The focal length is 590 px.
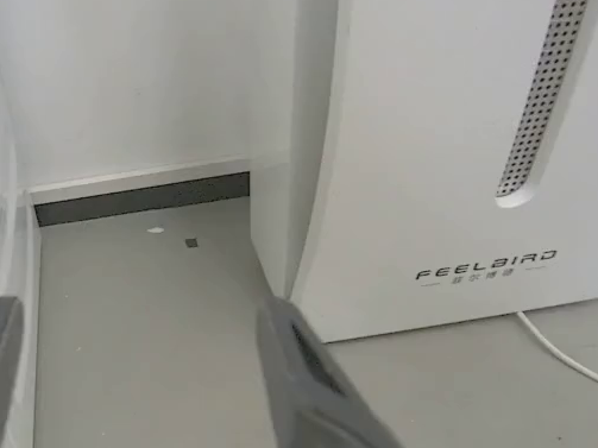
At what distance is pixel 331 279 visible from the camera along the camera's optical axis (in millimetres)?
617

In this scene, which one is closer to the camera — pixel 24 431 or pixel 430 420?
pixel 24 431

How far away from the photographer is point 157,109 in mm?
826

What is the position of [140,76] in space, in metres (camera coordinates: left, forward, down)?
(0.210, 0.791, -0.202)

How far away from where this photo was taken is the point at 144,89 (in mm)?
804

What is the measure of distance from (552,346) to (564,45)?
0.336 meters

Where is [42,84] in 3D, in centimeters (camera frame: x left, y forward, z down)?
(33.9, 75.5, -19.3)

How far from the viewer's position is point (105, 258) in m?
0.819

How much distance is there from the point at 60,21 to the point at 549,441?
711mm

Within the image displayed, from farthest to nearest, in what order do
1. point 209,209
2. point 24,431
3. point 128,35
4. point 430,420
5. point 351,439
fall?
point 209,209 → point 128,35 → point 430,420 → point 24,431 → point 351,439

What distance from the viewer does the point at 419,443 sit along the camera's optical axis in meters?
0.601

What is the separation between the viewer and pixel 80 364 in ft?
2.120

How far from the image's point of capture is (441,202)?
1.927 ft

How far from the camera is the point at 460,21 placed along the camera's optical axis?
479mm

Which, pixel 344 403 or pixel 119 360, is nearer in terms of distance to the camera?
pixel 344 403

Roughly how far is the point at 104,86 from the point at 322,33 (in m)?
0.395

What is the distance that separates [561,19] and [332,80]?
16.4 cm

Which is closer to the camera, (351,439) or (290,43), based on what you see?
(351,439)

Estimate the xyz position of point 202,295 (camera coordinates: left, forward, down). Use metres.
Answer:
(0.121, 0.759, 0.091)

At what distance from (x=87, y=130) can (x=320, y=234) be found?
1.380 ft

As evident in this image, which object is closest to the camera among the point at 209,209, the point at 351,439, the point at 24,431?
the point at 351,439

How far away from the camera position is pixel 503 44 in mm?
501

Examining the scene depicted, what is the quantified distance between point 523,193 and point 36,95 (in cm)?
58.7
